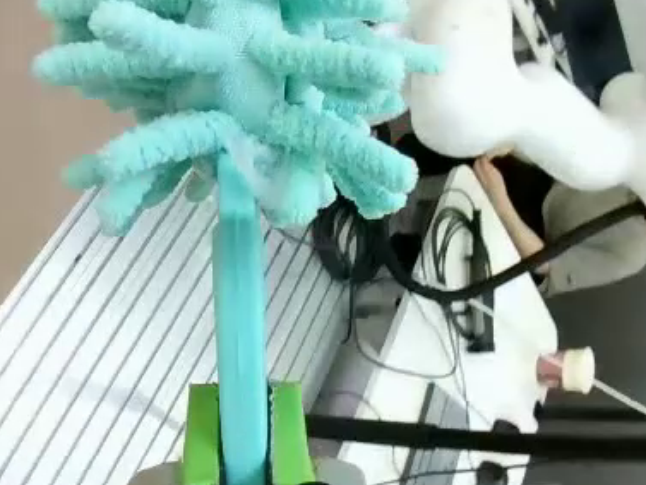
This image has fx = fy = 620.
Of the surface at (266, 165) and the surface at (473, 479), which lies nearer to the camera? the surface at (266, 165)
Depth to the surface at (43, 26), please. A rough figure will do. 20 in
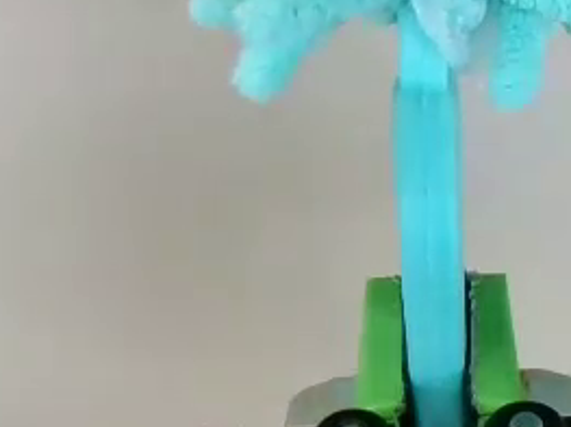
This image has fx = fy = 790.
Depth to the surface at (192, 317), please. A rough figure will do. 14 in
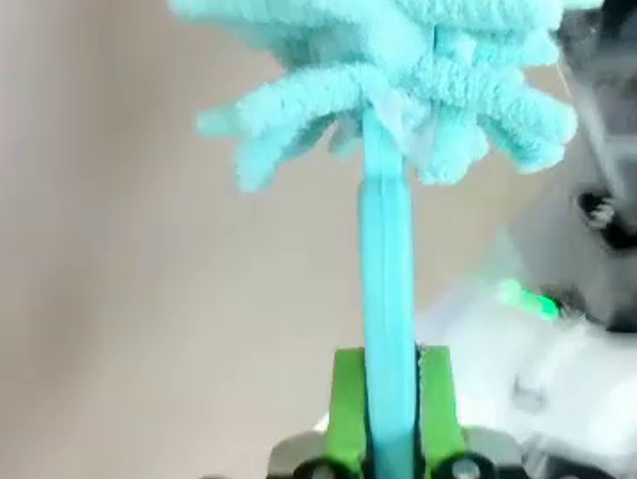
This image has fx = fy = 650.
Depth to the surface at (152, 22), please. A rough figure will do. 14 in
